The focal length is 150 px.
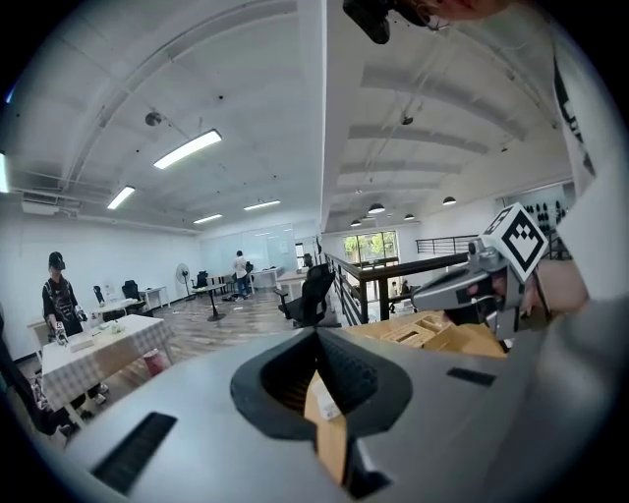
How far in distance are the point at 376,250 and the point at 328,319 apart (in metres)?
4.913

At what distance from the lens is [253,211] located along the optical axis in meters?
5.923

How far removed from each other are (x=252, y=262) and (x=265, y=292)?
1.456 meters

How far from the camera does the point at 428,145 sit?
3315 millimetres

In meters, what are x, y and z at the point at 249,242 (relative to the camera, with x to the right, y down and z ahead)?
(-2.720, -0.456, 5.921)

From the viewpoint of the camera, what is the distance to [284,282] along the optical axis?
2.767 m

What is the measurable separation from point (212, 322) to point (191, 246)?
4.506 m

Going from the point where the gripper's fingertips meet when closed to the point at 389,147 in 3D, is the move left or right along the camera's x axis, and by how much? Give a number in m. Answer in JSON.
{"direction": "right", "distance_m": 2.246}

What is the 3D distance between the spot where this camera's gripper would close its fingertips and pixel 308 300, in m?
1.741

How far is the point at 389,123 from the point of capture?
264.5 centimetres

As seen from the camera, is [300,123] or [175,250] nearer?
[300,123]

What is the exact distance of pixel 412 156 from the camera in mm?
3999

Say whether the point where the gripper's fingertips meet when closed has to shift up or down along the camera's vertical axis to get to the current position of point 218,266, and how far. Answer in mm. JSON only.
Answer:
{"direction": "down", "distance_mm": 558}

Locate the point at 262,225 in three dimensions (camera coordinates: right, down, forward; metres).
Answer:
(-2.125, -1.148, 5.930)

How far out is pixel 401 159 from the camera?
4225 mm

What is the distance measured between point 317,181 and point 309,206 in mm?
1098

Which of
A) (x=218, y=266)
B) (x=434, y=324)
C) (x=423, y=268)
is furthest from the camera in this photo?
(x=218, y=266)

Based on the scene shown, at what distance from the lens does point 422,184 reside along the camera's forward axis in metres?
5.734

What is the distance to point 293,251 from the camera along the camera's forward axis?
5952mm

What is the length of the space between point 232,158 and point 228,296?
4.602 metres

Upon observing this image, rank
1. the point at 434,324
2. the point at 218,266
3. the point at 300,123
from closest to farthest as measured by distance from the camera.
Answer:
the point at 434,324, the point at 300,123, the point at 218,266

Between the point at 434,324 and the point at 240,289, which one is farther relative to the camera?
the point at 240,289

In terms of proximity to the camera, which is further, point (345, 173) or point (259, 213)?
point (259, 213)

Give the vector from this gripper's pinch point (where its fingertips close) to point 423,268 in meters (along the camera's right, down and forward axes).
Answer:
(0.841, 0.069, 0.891)

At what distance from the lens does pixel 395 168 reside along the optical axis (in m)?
4.497

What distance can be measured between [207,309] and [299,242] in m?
4.046

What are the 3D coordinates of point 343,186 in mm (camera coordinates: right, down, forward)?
(1217, -2768, 5758)
